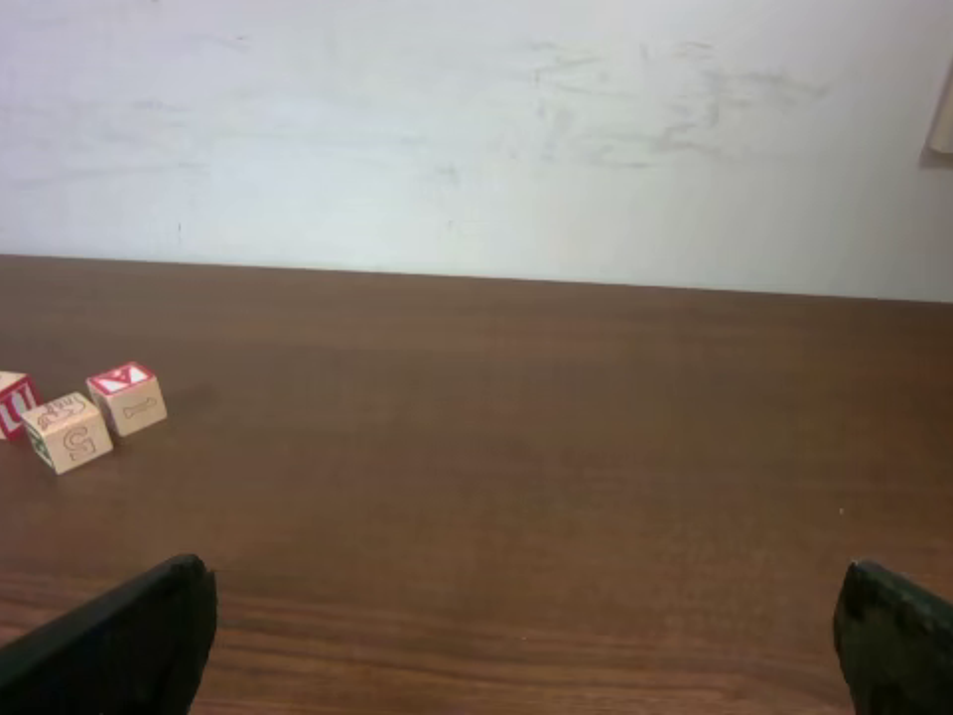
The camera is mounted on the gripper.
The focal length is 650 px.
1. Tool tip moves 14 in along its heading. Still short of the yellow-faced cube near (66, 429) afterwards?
No
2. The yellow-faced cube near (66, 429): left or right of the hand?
Left
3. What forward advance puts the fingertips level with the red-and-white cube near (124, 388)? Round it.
Roughly 0.27 m
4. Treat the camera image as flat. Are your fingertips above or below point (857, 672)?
Above
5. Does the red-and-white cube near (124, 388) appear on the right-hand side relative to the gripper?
No
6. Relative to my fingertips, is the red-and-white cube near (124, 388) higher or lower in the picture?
Higher
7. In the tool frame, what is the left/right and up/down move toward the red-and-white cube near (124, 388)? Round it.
Left 0.24 m; down 0.11 m
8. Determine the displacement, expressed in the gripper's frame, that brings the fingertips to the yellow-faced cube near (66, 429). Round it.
Left 0.26 m; down 0.11 m; forward 0.23 m
